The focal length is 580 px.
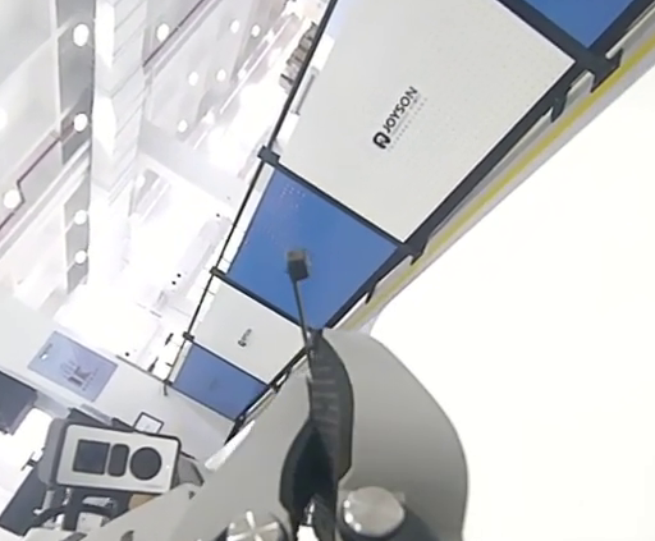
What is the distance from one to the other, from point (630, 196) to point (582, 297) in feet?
0.263

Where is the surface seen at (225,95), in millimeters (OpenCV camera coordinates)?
(-982, -1644, 6092)

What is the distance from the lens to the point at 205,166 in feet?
19.502

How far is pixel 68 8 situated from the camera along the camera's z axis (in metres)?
4.692

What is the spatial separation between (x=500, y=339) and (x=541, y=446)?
135mm

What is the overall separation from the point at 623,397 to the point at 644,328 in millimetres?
42

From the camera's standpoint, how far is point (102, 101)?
525.6cm

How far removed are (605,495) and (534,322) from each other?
172mm

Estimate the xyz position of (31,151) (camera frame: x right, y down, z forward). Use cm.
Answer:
(-234.9, -87.7, 492.3)

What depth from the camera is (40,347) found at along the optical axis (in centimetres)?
351.1

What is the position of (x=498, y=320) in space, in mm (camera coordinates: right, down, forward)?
(140, 45, 457)

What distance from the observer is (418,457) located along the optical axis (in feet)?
0.311

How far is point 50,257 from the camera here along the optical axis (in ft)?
17.912

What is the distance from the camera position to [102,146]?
5443 mm

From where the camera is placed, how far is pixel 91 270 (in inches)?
226.17

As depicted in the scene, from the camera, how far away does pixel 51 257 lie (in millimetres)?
5459

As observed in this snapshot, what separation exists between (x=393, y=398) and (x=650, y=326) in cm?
24.3
